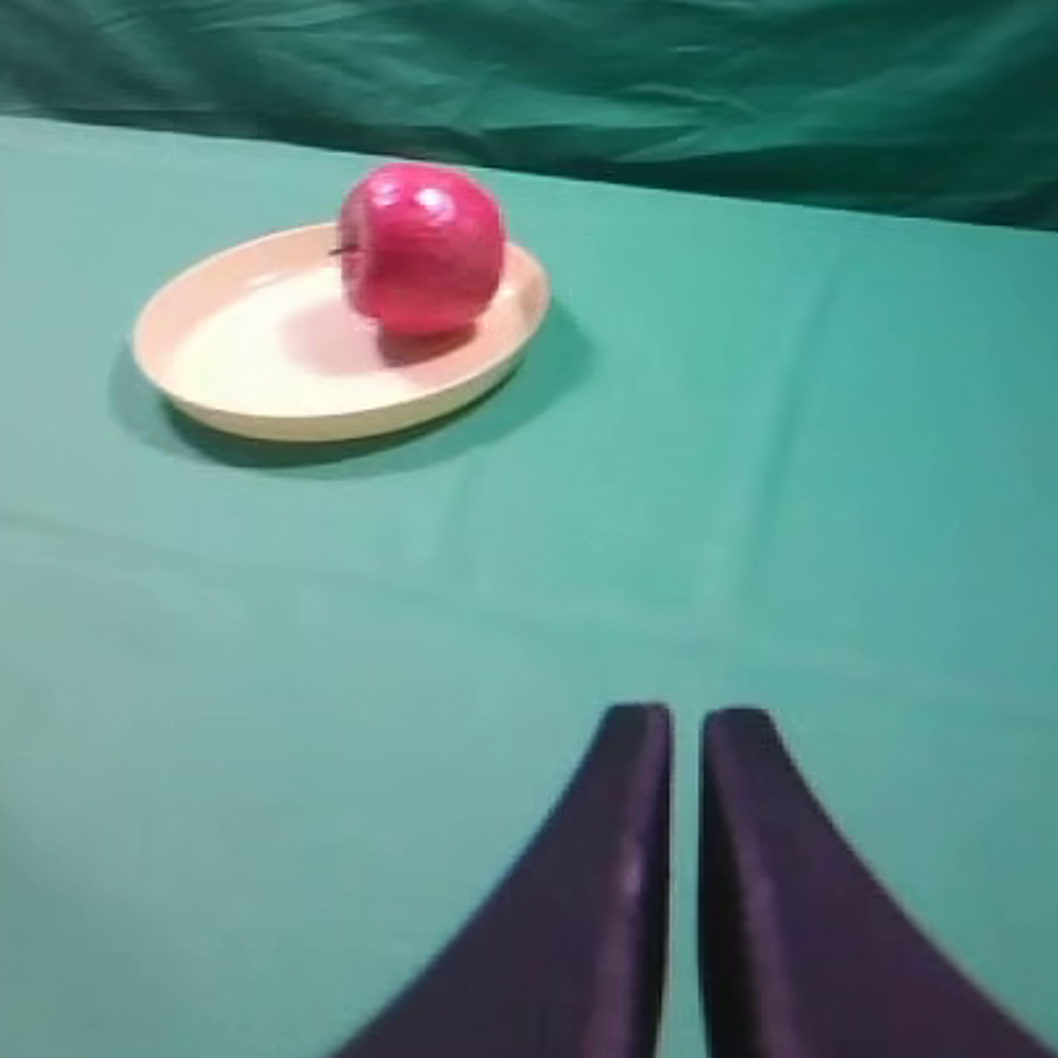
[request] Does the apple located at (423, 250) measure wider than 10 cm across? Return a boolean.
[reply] False
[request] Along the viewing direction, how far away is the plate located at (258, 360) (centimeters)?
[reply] 60.0
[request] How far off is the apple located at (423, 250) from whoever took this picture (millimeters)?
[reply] 558
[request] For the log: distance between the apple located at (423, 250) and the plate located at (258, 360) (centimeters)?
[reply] 10.4
